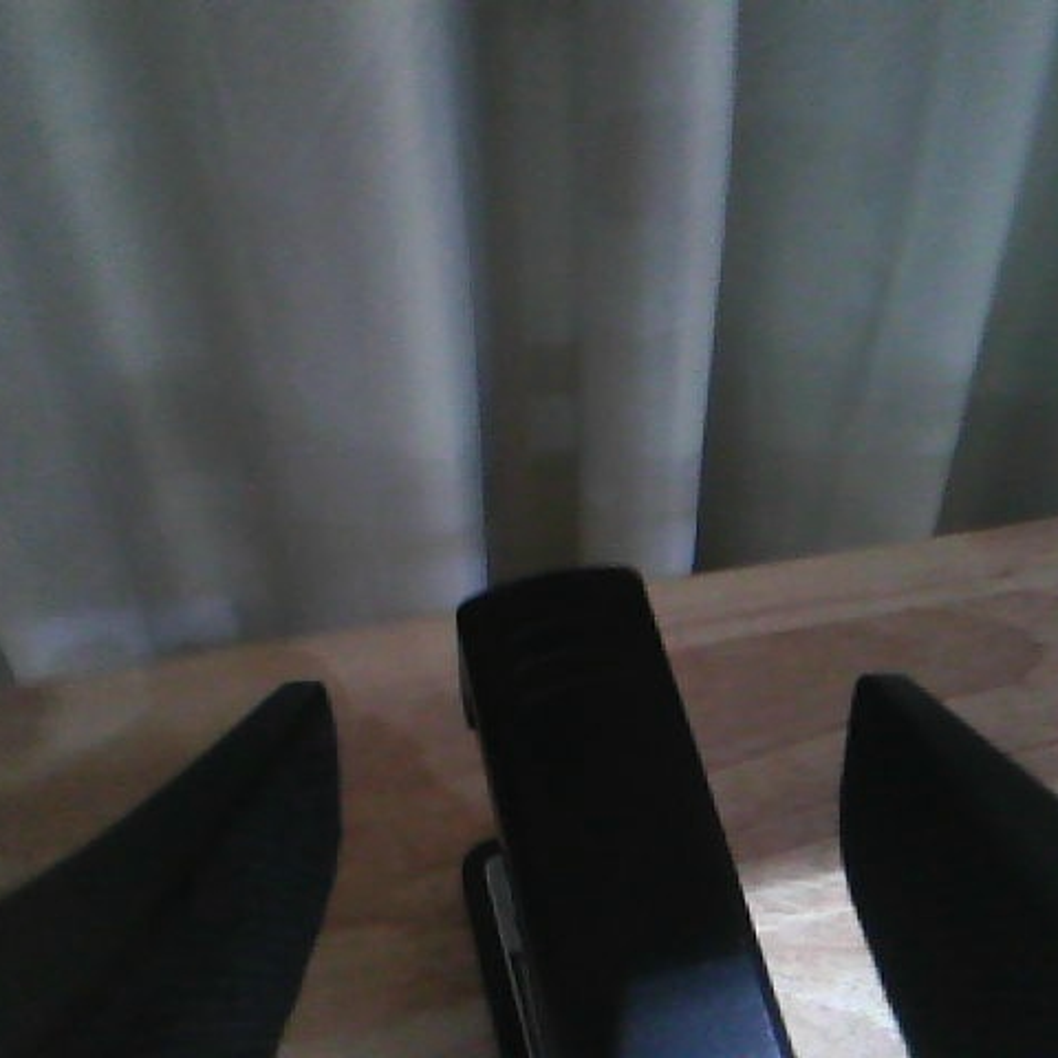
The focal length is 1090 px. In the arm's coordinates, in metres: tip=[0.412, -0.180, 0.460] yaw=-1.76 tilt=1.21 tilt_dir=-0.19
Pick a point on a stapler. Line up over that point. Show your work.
Stapler: at (602, 838)
Going straight down, the gripper lands at: (584, 1001)
Gap right in the picture ~ 0.004 m
Gap up in the picture ~ 0.023 m
Picture right, in the arm's axes = (cos(yaw), sin(yaw)) = (cos(-1.76), sin(-1.76)) = (-0.188, -0.982)
Picture up, in the arm's axes = (-sin(yaw), cos(yaw)) = (0.982, -0.188)
Move = gap right * picture right + gap up * picture up = 0.004 * (-0.188, -0.982) + 0.023 * (0.982, -0.188) = (0.022, -0.008) m
New position = tip + move = (0.412, -0.180) + (0.022, -0.008) = (0.434, -0.188) m
Length of the move = sqrt(0.022**2 + (-0.008)**2) = 0.023 m
Lined up to begin with (within 0.02 m)? 0.023 >= 0.02, so no
